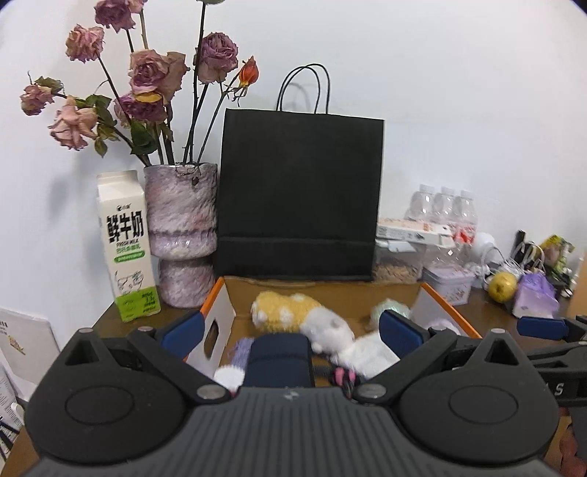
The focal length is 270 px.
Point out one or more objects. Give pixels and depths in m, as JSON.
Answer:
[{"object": "black paper bag", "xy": [298, 195], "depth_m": 0.411}, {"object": "open cardboard box", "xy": [331, 291], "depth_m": 0.412}, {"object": "milk carton", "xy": [127, 246], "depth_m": 0.355}]

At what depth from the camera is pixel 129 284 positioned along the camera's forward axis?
14.44 inches

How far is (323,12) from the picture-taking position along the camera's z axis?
0.415m

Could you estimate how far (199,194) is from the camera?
1.286ft

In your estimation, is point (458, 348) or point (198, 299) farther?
point (198, 299)

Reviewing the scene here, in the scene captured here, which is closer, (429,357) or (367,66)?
(429,357)

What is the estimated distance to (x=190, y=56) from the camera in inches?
16.45

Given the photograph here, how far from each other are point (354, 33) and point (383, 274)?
498mm

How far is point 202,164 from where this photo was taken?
385mm

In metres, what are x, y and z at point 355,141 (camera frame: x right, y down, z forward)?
(0.097, -0.158, 0.391)

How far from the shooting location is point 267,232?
16.59 inches

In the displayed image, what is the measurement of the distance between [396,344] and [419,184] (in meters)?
0.519

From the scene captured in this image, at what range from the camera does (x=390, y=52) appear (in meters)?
0.452

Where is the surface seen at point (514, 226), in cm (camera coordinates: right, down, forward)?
(65.2, -5.3, 60.4)

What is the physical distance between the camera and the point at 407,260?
47.1 centimetres

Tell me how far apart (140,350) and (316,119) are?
392 millimetres

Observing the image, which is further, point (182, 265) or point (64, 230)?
point (64, 230)

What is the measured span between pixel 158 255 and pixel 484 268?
2.310 feet
